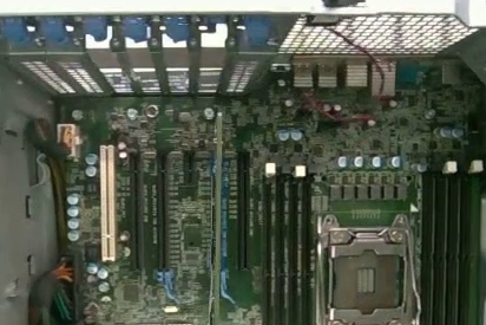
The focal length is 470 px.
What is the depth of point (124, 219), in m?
0.356
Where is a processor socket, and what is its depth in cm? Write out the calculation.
Location: (366, 264)
Edges: (316, 280), (413, 280)
Size in pixels = 413 - 316 = 97 px
True size ≈ 7.6 cm
Depth = focal length × true size / size in pixels = 470 × 7.6 / 97 = 36.8 cm
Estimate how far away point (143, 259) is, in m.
0.359
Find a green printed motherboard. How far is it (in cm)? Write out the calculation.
Location: (329, 238)
Edges: (69, 246), (476, 252)
Size in pixels = √((476 - 69)² + (252 - 246)²) = 407 px
True size ≈ 31.5 cm
Depth = focal length × true size / size in pixels = 470 × 31.5 / 407 = 36.4 cm
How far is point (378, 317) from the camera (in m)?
0.360
